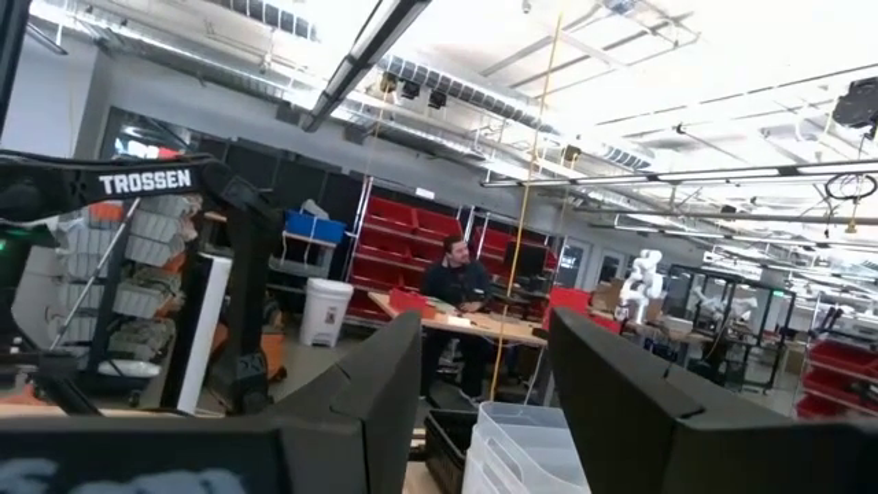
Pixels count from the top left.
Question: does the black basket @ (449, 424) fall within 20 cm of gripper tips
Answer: no

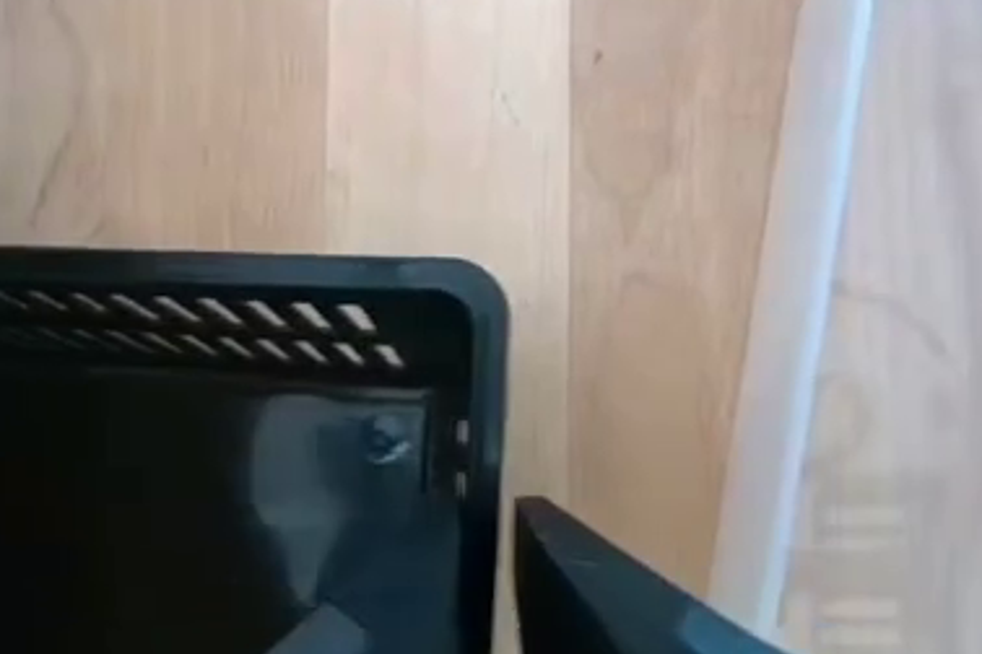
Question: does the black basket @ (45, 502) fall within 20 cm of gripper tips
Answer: yes

